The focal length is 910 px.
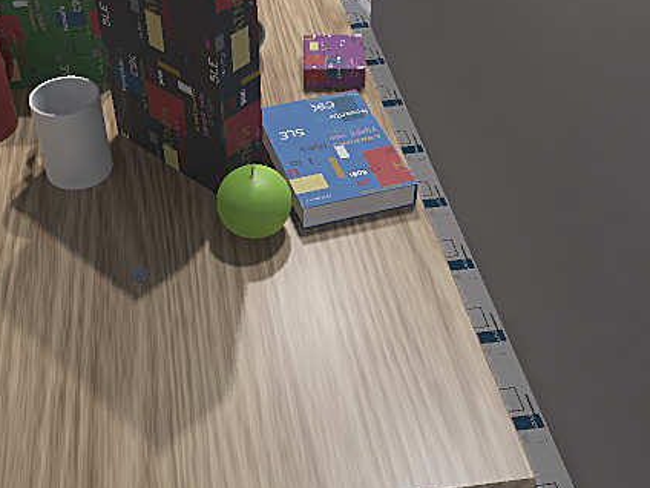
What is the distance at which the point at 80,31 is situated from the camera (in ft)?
3.486

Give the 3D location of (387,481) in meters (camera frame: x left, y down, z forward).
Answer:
(-0.047, 0.183, 0.720)

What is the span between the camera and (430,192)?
2173mm

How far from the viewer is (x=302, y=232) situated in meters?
0.921

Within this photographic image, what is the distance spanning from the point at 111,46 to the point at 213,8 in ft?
0.652

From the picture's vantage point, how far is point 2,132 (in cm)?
102.1

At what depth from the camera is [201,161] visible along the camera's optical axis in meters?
0.946

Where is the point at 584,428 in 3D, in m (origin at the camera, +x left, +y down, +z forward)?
(-0.418, 0.298, 1.540)

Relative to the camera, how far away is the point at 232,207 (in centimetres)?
87.1

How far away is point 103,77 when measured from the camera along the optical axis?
1.111 meters

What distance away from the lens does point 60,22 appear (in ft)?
3.447

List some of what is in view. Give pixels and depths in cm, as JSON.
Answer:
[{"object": "book", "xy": [334, 160], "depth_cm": 96.0}]
